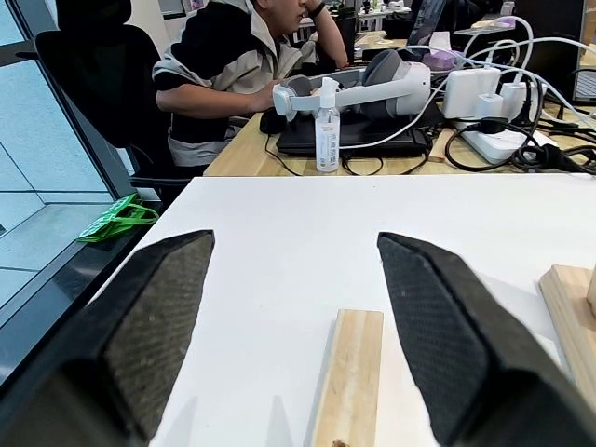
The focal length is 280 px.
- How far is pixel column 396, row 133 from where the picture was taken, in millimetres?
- 489 mm.
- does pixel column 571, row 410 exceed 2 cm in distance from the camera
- Yes.
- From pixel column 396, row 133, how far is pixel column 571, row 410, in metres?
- 0.509 m.
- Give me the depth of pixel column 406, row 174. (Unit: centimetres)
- 44.5 cm.
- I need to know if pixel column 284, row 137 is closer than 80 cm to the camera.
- Yes.
